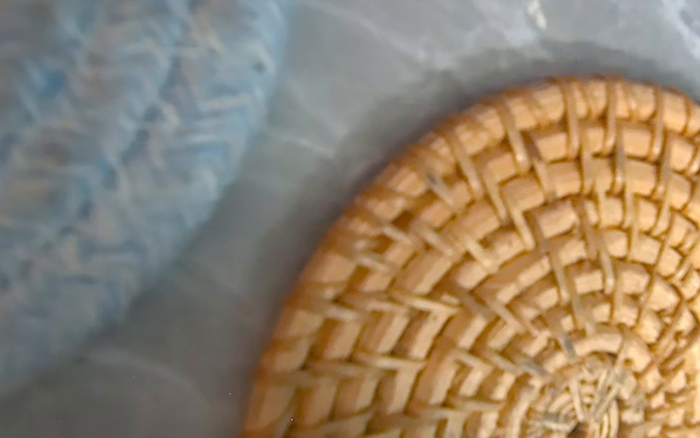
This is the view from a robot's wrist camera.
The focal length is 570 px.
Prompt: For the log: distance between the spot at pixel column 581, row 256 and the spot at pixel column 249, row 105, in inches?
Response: ~1.9 inches

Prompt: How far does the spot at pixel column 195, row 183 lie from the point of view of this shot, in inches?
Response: ~2.9 inches

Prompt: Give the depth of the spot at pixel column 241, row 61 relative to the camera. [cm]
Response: ~7.2 centimetres

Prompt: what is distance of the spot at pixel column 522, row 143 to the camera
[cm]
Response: ~7.6 centimetres

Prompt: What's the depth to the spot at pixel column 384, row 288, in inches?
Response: ~3.0 inches

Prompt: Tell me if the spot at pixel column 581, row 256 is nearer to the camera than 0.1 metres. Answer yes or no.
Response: Yes

